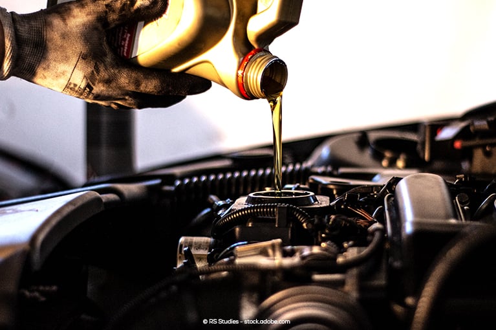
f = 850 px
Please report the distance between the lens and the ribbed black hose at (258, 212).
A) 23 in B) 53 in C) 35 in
C
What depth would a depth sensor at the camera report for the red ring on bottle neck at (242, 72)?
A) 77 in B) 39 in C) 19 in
B
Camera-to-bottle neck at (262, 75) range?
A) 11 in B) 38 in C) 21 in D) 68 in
B
